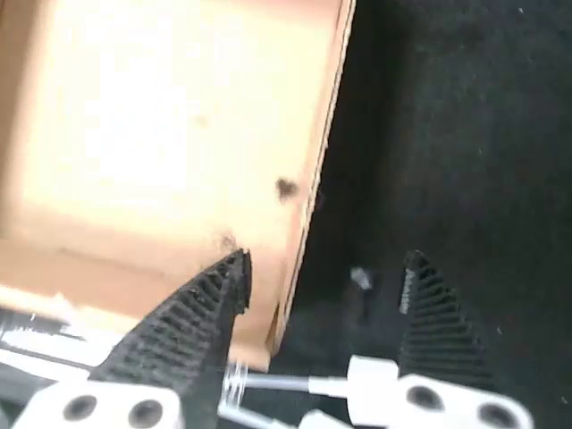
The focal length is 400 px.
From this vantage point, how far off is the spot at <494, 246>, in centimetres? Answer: 16.9 cm from the camera.
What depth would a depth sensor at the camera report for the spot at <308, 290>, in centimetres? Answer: About 17.7 cm from the camera.
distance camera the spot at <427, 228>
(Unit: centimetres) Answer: About 17.2 cm.
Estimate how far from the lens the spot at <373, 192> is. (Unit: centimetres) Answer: 17.5 cm.
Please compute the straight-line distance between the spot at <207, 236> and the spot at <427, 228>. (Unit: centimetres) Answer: Roughly 9.5 cm in a straight line.
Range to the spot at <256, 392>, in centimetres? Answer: 17.9 cm from the camera.
